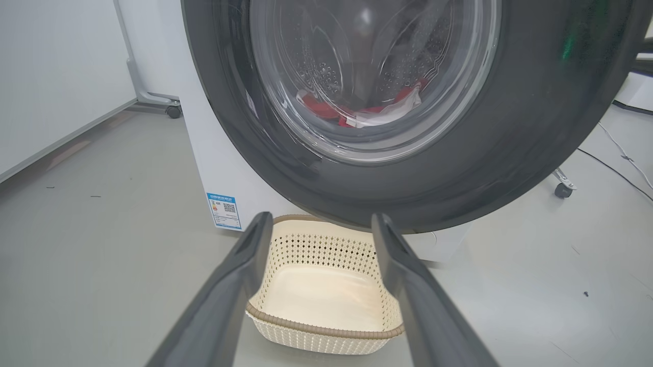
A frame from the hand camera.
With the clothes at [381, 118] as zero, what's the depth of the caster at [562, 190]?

49.0 centimeters

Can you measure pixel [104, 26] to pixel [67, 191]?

60.4 centimeters

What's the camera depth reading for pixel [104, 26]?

82.3 centimeters

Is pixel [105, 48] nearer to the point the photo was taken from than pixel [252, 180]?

No

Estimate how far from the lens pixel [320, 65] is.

39.8 centimeters

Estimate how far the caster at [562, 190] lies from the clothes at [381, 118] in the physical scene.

93.7 centimeters

